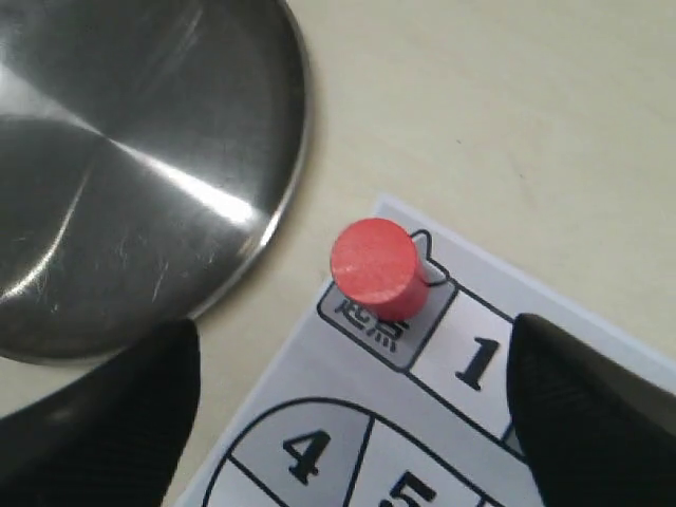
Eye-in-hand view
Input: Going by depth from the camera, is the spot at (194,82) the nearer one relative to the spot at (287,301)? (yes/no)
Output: No.
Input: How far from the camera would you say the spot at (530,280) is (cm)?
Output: Approx. 23.6 cm.
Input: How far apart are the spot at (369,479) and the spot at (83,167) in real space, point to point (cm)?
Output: Approx. 23.2 cm.
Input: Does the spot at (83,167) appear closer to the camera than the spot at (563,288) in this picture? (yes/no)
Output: No.
